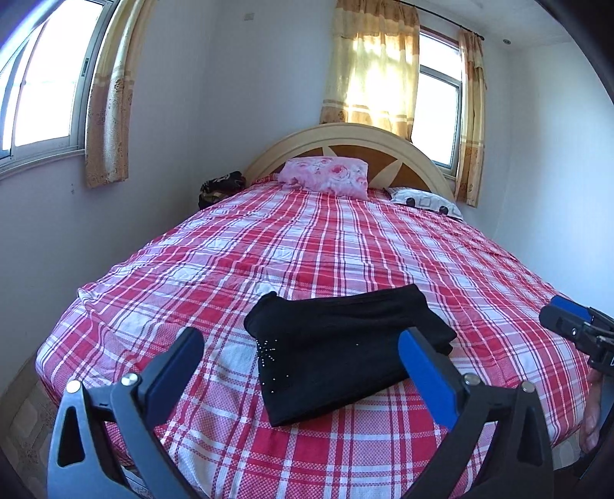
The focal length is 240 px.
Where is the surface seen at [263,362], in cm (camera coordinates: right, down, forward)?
(-3.9, 10.7, 23.5)

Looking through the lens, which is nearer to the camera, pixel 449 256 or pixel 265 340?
pixel 265 340

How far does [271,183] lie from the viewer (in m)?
1.593

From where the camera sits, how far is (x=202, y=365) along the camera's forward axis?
250 millimetres

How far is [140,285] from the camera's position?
0.365m

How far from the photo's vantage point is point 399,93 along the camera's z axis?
144.1 centimetres

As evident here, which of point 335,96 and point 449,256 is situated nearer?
point 449,256

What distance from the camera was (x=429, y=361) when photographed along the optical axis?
0.255 ft

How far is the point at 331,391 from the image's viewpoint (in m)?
0.222

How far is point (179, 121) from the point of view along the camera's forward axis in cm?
140.6

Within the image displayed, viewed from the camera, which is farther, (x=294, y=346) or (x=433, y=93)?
(x=433, y=93)

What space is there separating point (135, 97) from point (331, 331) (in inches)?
62.96

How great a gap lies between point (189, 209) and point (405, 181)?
1.884m

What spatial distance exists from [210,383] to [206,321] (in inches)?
4.15

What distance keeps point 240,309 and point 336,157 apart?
4.526ft

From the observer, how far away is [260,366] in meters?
0.234

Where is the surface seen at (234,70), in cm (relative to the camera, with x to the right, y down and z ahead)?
(-56.9, -166.1, 147.4)

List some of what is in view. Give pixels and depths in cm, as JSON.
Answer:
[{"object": "headboard", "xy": [345, 134], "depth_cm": 164.2}, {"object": "bed", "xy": [345, 245], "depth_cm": 63.1}, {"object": "curtains", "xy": [372, 69], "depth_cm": 138.6}, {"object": "pants", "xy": [337, 345], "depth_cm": 27.7}]
